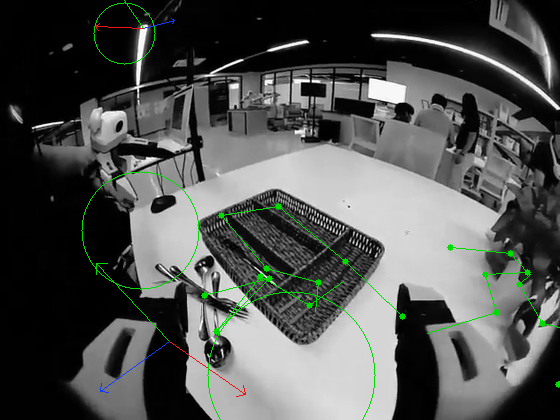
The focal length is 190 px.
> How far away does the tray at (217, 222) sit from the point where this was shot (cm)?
45.3 cm
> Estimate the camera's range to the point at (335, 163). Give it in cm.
89.1 cm
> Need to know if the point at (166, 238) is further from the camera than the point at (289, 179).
No
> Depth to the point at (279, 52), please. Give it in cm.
464.0 cm
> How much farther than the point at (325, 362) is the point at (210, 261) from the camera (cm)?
16.8 cm
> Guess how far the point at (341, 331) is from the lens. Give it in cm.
24.3 cm
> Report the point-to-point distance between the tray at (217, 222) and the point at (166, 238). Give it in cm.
15.7 cm
